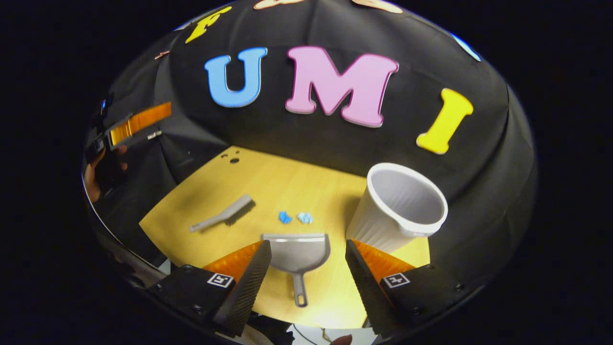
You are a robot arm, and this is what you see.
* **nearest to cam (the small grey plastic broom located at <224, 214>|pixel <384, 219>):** pixel <384, 219>
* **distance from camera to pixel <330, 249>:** 421 millimeters
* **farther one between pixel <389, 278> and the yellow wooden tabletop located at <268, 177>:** the yellow wooden tabletop located at <268, 177>
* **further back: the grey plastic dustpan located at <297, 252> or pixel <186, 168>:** pixel <186, 168>
